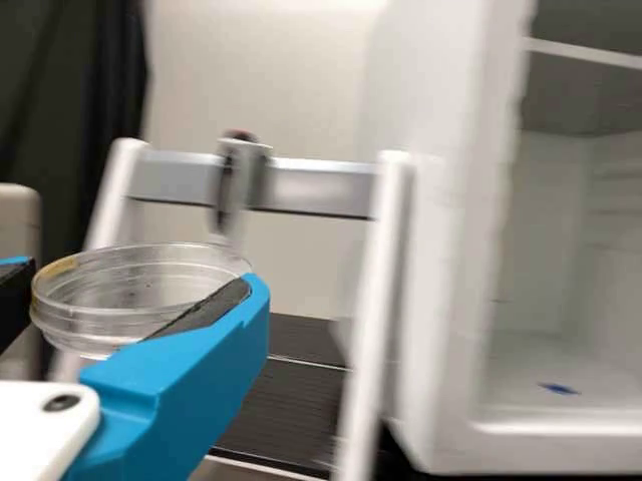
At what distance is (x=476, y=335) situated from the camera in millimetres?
296

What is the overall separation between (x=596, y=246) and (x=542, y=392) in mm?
256

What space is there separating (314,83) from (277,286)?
1.619 feet

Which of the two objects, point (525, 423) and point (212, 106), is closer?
point (525, 423)

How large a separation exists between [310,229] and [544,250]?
581mm

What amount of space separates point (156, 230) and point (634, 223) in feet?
3.411

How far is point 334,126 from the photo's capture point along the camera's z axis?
1070 millimetres

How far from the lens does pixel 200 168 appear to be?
404 millimetres

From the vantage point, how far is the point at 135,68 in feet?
3.825

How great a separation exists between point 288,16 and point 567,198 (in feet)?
2.613

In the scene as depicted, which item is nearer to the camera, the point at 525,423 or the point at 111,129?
the point at 525,423

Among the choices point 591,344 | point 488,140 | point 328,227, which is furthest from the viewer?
point 328,227

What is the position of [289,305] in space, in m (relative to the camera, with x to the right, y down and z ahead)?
(-0.077, 0.159, 1.099)

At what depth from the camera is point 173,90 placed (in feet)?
3.843

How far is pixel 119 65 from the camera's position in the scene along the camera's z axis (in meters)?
1.144

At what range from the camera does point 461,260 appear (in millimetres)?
291

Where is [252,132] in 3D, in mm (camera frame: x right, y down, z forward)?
(-170, -266, 1119)

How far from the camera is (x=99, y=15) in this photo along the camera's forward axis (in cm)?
109.9

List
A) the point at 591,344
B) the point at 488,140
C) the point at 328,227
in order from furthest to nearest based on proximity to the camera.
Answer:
1. the point at 328,227
2. the point at 591,344
3. the point at 488,140

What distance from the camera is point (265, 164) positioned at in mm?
383

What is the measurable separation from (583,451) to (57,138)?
3.865ft

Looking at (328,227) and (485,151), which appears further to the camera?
(328,227)

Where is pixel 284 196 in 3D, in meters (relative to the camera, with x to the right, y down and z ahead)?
(-0.031, -0.037, 0.387)
